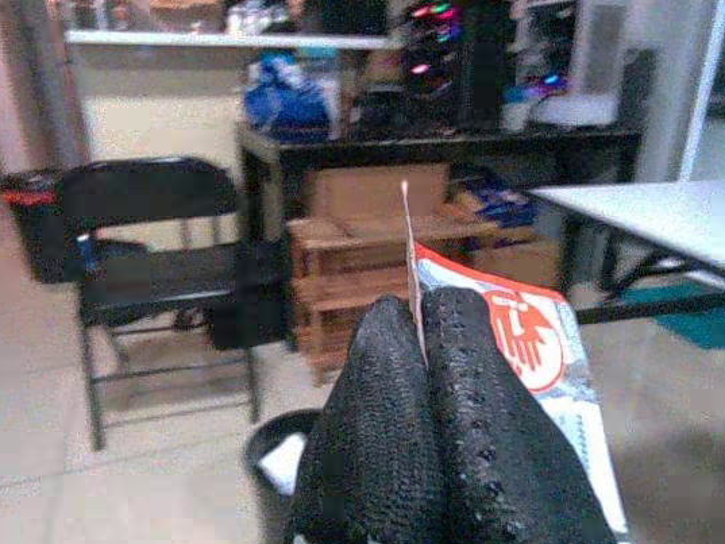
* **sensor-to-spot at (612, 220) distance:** 812 mm
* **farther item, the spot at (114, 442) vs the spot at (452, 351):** The spot at (114, 442)
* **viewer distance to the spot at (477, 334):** 83 mm
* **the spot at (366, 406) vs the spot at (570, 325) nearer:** The spot at (366, 406)
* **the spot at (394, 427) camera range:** 64 mm
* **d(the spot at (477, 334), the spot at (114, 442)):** 1325 mm
